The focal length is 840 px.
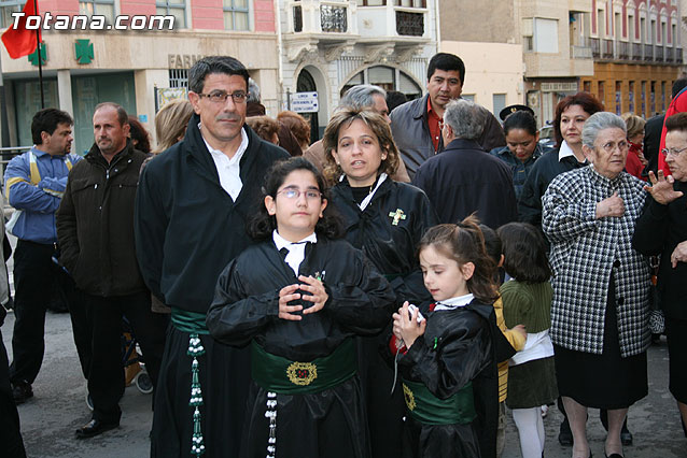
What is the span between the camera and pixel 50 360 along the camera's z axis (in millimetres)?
7757

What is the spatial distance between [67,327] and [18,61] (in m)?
15.8

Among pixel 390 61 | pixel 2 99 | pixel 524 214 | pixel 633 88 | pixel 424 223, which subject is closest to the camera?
pixel 424 223

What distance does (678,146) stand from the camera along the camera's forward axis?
462cm

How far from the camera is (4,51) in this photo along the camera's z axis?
73.2 feet

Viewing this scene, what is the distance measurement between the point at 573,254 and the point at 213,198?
87.5 inches

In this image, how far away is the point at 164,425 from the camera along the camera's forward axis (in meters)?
4.11

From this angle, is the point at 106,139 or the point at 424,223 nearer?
the point at 424,223

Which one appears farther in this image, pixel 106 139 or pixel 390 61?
pixel 390 61

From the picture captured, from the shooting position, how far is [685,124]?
463cm

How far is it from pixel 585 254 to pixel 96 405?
11.4 feet

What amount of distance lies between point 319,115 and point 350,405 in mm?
26483

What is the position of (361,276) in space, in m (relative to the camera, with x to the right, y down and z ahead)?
(0.08, 0.21, 3.62)

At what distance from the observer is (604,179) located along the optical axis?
495 centimetres

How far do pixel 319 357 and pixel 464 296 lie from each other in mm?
760

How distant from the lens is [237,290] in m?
3.58

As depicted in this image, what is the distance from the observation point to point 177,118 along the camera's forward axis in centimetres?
563

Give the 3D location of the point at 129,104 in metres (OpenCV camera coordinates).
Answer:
(-6.23, -3.63, 24.58)

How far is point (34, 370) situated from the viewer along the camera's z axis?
6.63 meters

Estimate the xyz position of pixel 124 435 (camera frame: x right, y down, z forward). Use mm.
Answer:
(-1529, 1446, 5882)

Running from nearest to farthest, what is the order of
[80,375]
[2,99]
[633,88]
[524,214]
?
[524,214], [80,375], [2,99], [633,88]

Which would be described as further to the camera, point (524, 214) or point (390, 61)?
point (390, 61)

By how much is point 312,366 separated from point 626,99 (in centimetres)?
4923
